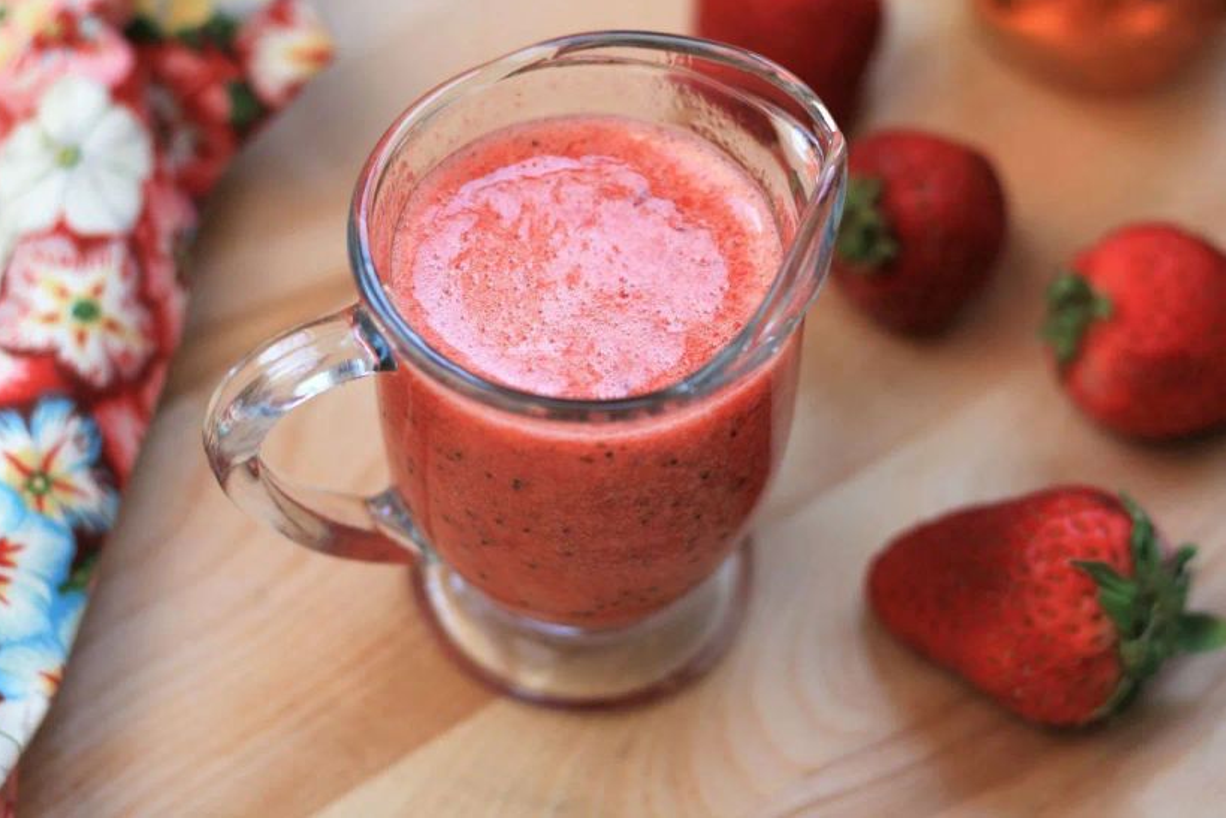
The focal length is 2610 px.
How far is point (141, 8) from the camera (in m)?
0.473
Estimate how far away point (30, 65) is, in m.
0.461
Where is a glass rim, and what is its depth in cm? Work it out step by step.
Position in the image: (546, 57)
Opposite edges: (362, 295), (842, 147)
Size in the image = √((842 − 362)² + (295 − 147)²) = 502 px
Real size ≈ 7.2 cm
Depth = focal length × real size ÷ size in the image = 2610 × 7.2 ÷ 502 = 37.4 cm
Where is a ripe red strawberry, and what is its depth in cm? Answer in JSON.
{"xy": [1044, 600], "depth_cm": 40.1}
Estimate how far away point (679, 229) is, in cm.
39.2
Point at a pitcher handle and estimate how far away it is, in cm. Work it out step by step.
Position in the image: (266, 407)
Opposite edges: (275, 338), (335, 554)
Size in the image = √((335 − 275)² + (554 − 338)²) = 224 px
Real size ≈ 3.2 cm
Depth = focal length × real size ÷ size in the image = 2610 × 3.2 ÷ 224 = 37.3 cm
